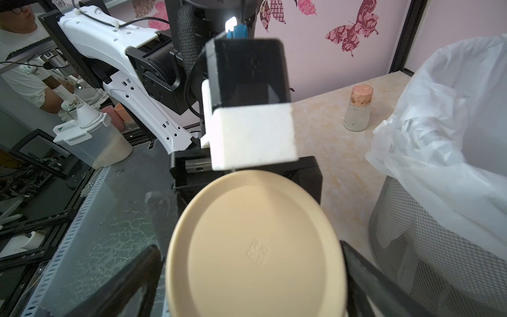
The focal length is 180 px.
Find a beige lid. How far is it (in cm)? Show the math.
Position in the image: (256, 255)
Edges: (170, 243), (338, 243)
Apparent size = 338 - 170 = 168 px
Actual size ~ 7.4 cm
Distance = focal length * actual size / apparent size = 180 * 7.4 / 168 = 7.9 cm
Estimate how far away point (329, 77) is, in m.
0.696
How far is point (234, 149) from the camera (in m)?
0.061
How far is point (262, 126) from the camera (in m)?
0.063
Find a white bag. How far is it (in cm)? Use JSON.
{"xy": [439, 145], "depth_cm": 13.3}
